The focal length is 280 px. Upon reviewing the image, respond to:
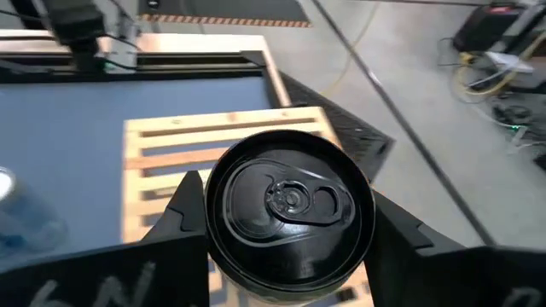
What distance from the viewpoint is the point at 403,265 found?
7.1 cm

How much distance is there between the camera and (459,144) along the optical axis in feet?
6.572

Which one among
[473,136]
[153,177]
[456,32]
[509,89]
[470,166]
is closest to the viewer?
[153,177]

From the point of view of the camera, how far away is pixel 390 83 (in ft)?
7.609

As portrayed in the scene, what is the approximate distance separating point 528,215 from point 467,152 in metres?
0.516

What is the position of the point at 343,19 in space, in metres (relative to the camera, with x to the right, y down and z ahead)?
(0.682, -1.403, 2.846)

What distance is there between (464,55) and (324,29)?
1.474 metres

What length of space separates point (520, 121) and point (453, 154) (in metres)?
0.854

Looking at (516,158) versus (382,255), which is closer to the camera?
(382,255)

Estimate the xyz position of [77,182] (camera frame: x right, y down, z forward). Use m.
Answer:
(-0.324, 0.045, 0.443)

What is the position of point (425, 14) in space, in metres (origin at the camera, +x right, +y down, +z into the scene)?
(1.784, -1.690, 3.307)

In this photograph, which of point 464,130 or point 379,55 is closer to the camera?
point 464,130

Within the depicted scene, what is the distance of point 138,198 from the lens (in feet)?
0.900

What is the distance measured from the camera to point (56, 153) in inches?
18.33

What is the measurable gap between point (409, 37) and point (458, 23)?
1015 mm

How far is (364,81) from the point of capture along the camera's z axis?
225.8 centimetres

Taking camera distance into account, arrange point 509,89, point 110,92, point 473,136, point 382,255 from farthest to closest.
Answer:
point 509,89 > point 473,136 > point 110,92 > point 382,255

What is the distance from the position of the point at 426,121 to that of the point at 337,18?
1.461 meters

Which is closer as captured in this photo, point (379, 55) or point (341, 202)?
point (341, 202)

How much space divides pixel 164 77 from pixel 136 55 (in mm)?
84

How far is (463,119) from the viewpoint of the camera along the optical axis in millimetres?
2192

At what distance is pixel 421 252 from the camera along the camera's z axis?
64mm

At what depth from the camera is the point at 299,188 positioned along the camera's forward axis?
3.85 inches
